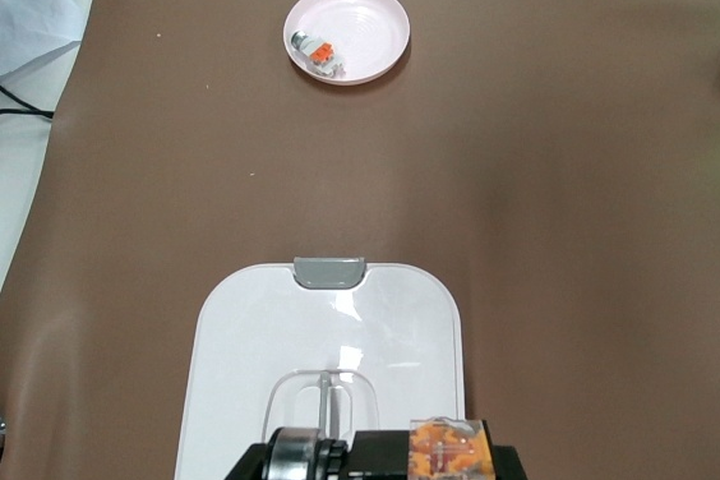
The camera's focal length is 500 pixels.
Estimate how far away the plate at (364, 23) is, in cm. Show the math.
Physical size ≈ 18.3 cm
Edges: (284, 35), (409, 35)
Size in the image = 409 - 284 = 125 px
Distance = focal length × physical size / size in the image = 500 × 18.3 / 125 = 73.2 cm
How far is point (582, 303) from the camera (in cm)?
60.4
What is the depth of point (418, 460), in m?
0.137
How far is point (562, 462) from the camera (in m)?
0.547
